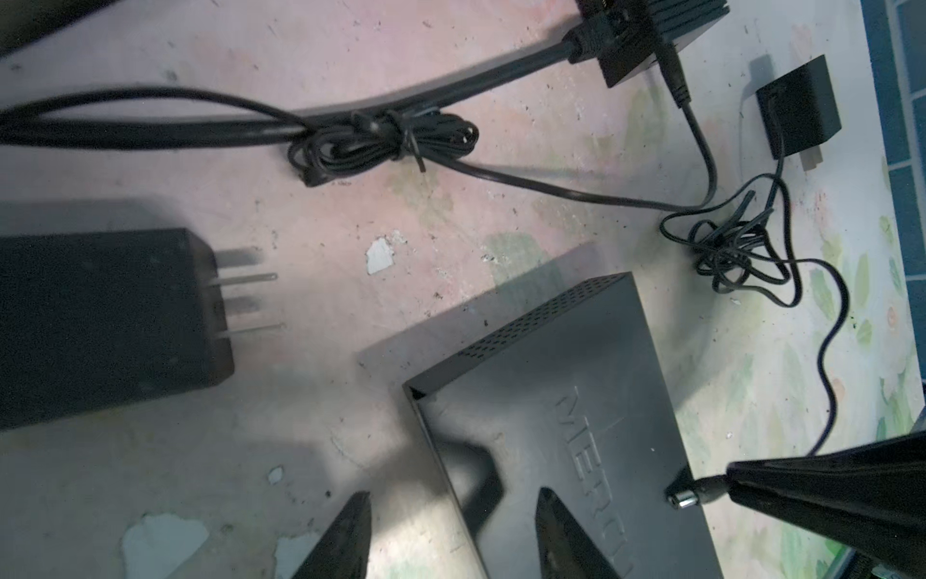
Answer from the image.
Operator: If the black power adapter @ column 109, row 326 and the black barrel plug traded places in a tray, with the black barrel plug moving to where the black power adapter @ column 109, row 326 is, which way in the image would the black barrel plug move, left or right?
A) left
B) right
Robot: A) left
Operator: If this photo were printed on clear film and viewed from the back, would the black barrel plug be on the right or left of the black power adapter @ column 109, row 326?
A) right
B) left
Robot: B) left
